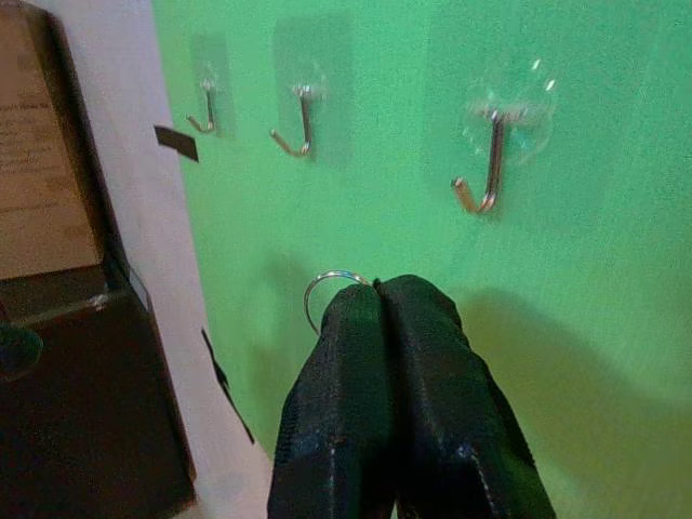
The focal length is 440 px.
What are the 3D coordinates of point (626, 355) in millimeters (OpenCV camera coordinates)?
(62, 22, 95)

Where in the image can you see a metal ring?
(323, 292)

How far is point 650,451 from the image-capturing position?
97mm

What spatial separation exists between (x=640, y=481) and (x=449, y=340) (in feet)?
0.231

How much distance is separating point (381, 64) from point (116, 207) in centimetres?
71.5

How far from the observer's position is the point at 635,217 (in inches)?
3.42

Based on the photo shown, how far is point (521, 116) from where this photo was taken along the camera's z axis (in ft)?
0.329

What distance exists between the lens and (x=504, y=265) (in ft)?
0.376

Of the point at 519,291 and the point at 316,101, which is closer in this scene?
the point at 519,291

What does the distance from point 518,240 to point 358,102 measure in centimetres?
7.1

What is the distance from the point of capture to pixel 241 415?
0.410 meters

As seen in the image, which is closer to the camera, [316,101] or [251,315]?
[316,101]

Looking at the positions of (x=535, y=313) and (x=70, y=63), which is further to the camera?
(x=70, y=63)

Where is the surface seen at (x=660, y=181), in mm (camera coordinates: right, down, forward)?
(59, -14, 82)

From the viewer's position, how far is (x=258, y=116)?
204 mm

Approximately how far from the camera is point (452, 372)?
6.4 centimetres

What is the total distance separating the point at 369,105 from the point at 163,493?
99.1 cm

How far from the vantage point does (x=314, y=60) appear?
0.516 ft
